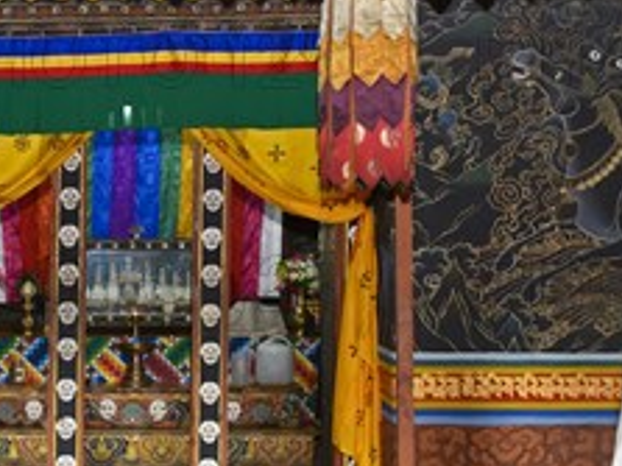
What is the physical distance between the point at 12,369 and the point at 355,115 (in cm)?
317

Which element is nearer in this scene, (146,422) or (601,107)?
(601,107)

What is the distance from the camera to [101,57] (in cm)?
639

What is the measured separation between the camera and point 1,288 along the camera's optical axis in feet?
26.6

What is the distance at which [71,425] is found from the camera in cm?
653

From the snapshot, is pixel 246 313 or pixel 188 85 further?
pixel 246 313

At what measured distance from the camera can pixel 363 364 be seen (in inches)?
253

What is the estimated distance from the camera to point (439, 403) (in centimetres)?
615

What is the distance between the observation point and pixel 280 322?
329 inches

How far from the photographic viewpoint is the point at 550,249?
20.2ft

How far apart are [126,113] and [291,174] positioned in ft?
2.64

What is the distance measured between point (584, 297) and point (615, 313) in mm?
152

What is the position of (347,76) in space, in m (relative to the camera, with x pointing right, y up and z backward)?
(0.15, 0.66, -6.02)

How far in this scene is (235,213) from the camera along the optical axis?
6.78 m

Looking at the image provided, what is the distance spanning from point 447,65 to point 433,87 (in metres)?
0.11

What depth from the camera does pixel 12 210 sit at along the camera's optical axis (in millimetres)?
7752

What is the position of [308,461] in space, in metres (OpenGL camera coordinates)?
(-0.02, -1.37, -8.23)

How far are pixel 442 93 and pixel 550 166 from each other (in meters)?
0.57

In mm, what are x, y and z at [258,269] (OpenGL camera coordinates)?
(-312, -213, -8101)

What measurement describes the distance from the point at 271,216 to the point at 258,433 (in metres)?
1.32

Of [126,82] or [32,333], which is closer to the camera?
[126,82]
